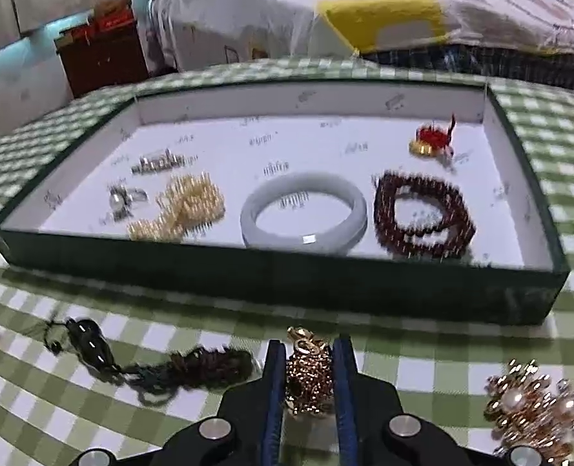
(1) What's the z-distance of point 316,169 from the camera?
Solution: I'd estimate 261 mm.
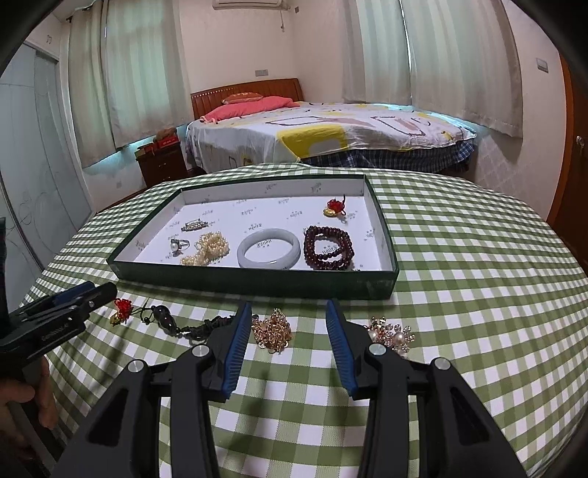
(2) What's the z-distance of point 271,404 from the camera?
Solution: I'd estimate 125 mm.
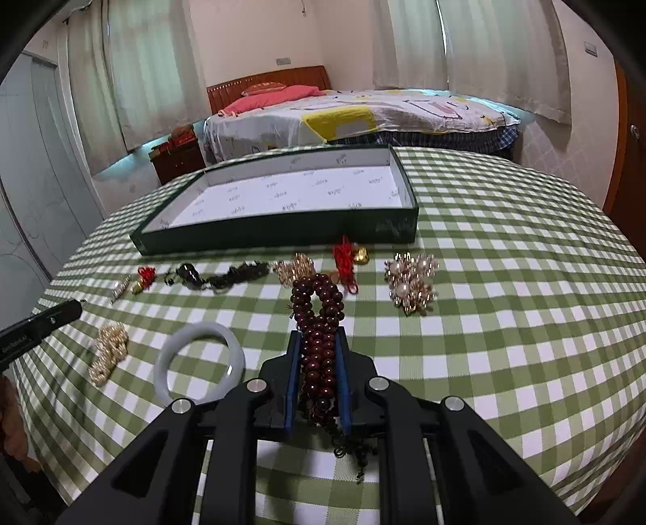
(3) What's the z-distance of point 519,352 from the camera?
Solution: I'd estimate 111 mm.
